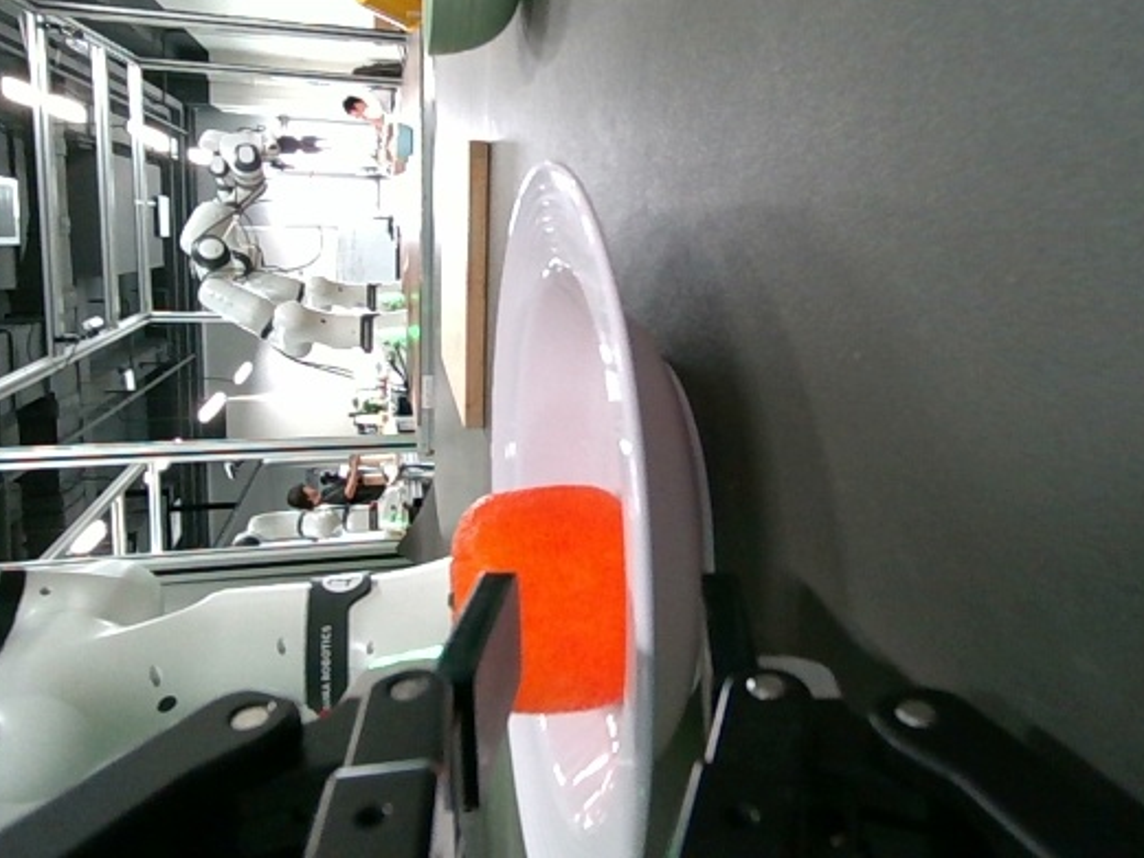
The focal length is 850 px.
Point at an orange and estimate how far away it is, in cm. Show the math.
Location: (552, 597)
Edges: (534, 488), (545, 714)
Apparent span = √((545 - 534)² + (714 - 488)²) = 226 px
True span ≈ 6.2 cm
Depth = focal length × true span / apparent span = 850 × 6.2 / 226 = 23.3 cm
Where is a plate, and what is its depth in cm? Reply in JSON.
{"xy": [574, 442], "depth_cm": 30.2}
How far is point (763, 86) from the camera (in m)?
0.186
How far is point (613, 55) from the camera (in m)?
0.304
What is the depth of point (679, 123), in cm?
23.6
